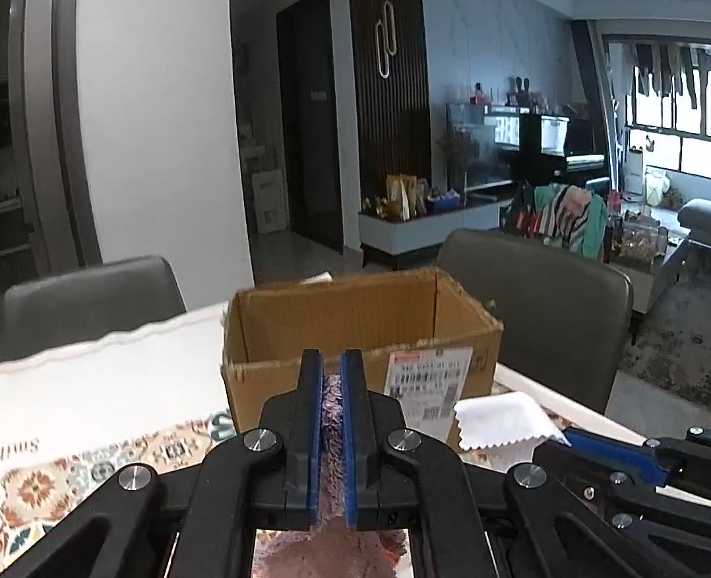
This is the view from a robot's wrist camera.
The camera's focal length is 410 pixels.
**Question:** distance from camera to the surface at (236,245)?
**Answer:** From where the picture was taken, the surface at (236,245) is about 1.57 meters away.

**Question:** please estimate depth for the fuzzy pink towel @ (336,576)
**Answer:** In this image, the depth of the fuzzy pink towel @ (336,576) is roughly 0.11 meters.

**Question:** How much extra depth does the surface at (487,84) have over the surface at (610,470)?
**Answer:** Along the optical axis, the surface at (487,84) is offset behind the surface at (610,470) by 3.01 meters.

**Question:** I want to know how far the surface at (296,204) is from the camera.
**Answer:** Relative to the camera, the surface at (296,204) sits at a depth of 3.66 meters.

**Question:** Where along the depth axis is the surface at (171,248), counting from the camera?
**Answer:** In camera coordinates, the surface at (171,248) has a depth of 1.42 meters.

